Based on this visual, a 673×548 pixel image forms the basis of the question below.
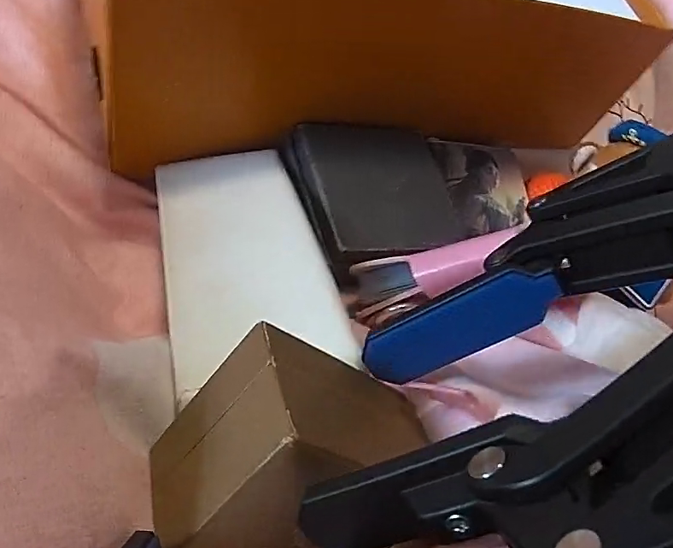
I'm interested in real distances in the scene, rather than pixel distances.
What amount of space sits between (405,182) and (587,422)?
0.221 m

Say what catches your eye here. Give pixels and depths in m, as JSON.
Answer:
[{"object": "long white box", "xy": [242, 254], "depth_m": 0.233}, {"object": "pink pouch", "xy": [447, 258], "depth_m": 0.239}, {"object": "dark flat case", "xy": [371, 185], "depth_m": 0.293}, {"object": "photo card", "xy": [486, 190], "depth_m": 0.340}, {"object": "open orange box", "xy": [362, 57], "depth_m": 0.273}, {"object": "gold box", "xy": [277, 485], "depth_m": 0.139}]

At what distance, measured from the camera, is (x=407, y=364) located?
181 mm

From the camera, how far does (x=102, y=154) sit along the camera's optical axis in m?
0.293

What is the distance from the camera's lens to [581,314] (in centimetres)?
25.9

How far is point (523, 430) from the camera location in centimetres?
10.3

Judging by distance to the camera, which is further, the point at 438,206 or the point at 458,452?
the point at 438,206

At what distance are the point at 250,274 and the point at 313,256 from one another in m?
0.025

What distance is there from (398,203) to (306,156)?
4.7cm

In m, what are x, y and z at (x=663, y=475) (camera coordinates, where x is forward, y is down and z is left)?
(0.076, 0.025, -0.046)

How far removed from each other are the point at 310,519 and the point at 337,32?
0.198 meters

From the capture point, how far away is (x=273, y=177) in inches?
11.11

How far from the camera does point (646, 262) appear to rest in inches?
5.73

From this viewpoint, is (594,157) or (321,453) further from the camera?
(594,157)

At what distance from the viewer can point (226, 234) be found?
0.801 feet

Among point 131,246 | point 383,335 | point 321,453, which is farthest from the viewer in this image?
point 131,246

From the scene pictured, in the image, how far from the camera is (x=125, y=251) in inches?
10.47

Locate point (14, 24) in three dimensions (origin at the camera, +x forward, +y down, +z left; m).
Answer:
(0.313, -0.152, 0.174)
